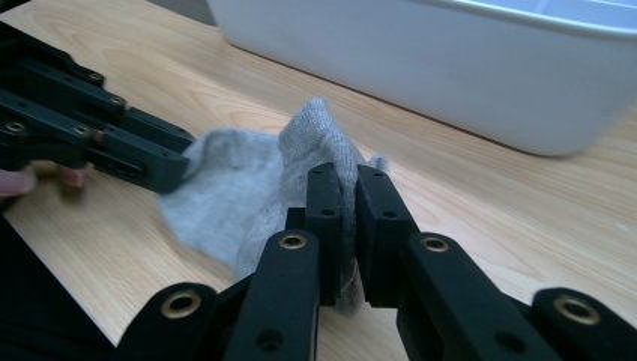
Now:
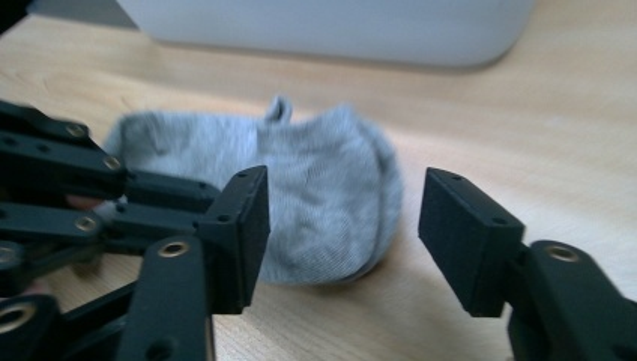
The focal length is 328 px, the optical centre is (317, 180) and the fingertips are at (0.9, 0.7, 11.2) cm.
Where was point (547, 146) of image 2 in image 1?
[617, 249]
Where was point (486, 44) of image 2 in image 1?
[568, 144]
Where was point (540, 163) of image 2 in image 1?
[610, 263]
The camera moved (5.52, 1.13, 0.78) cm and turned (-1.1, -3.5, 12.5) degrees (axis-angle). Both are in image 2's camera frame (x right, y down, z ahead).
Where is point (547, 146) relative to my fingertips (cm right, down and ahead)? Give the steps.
Match in image 1: (617, 249)
Lens distortion: small
With the camera's turn undone = (617, 249) rotated by (1.1, 3.5, -12.5) degrees = (663, 174)
Parallax in x = 663 - 547 = 116 px
Pixels from centre = 663 - 317 = 346 px
Depth = (focal length * move right - pixels from centre * move ahead) / parallax = (328 * 5.52 - 346 * 0.78) / 116 = (1810.56 - 269.88) / 116 = 1540.68 / 116 = 13.3 cm
Right of the camera = (x - centre x) * depth / focal length = (547 - 317) * 13.3 / 328 = 9.3 cm
Down from the camera = (y - centre y) * depth / focal length = (146 - 180) * 13.3 / 328 = -1.4 cm
From the fingertips = (right, down, depth) - fingertips = (9.3, -1.4, 13.3) - (0.9, 0.7, 11.2) = (8.4, -2.1, 2.1) cm
Is that point where the fingertips would close? no
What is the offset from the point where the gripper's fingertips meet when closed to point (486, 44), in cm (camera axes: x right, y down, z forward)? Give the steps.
Match in image 1: (568, 144)
Lens distortion: small
With the camera's turn undone = (568, 144) rotated by (1.1, 3.5, -12.5) degrees = (587, 77)
Parallax in x = 587 - 486 = 101 px
Pixels from centre = 587 - 317 = 270 px
Depth = (focal length * move right - pixels from centre * move ahead) / parallax = (328 * 5.52 - 270 * 0.78) / 101 = (1810.56 - 210.6) / 101 = 1599.96 / 101 = 15.8 cm
Right of the camera = (x - centre x) * depth / focal length = (486 - 317) * 15.8 / 328 = 8.1 cm
Down from the camera = (y - centre y) * depth / focal length = (44 - 180) * 15.8 / 328 = -6.6 cm
From the fingertips = (right, down, depth) - fingertips = (8.1, -6.6, 15.8) - (0.9, 0.7, 11.2) = (7.2, -7.3, 4.6) cm
Is that point where the fingertips would close? no
